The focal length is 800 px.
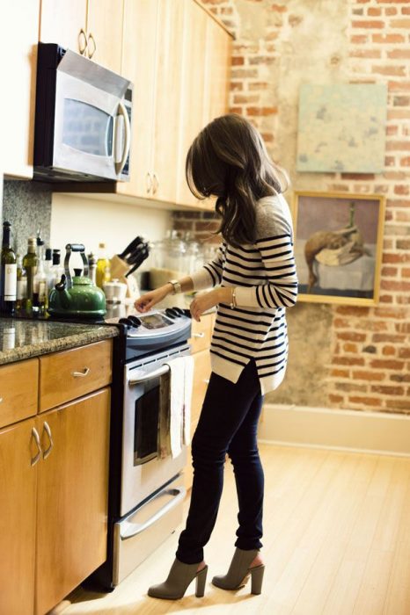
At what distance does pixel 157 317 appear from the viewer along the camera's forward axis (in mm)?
3055

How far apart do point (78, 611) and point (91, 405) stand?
658 mm

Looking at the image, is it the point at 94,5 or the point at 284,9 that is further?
the point at 284,9

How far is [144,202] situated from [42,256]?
96 centimetres

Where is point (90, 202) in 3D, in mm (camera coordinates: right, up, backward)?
(-541, 495, -3783)

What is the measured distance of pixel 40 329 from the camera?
2412 mm

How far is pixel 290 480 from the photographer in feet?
13.2

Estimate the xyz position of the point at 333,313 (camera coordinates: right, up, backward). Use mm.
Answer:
(744, -33, -4668)

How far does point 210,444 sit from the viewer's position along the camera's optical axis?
244cm

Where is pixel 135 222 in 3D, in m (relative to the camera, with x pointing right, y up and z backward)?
(-0.37, 0.46, -4.32)

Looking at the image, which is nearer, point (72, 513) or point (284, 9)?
point (72, 513)

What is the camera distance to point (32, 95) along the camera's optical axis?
2.53 metres

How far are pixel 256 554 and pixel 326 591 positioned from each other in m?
0.30

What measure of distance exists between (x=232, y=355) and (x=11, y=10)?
120 cm

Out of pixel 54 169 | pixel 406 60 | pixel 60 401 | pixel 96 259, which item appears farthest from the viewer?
pixel 406 60

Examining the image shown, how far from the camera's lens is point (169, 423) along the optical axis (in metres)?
2.86

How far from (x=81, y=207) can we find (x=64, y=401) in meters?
1.60

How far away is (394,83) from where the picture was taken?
447cm

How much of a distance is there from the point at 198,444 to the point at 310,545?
3.19ft

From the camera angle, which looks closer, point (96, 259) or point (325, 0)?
point (96, 259)

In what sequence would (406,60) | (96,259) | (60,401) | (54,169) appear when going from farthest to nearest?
(406,60) → (96,259) → (54,169) → (60,401)

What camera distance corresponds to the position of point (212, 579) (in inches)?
108

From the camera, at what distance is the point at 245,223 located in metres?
2.28
